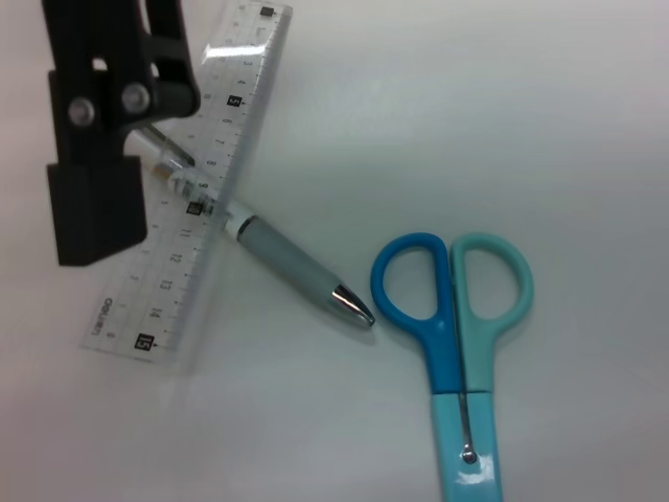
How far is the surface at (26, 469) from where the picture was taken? 204 mm.
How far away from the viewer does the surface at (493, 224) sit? 228 mm.
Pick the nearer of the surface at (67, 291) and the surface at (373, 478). The surface at (373, 478).
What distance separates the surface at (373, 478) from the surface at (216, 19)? 192 mm.
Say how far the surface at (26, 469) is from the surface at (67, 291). 60 mm.
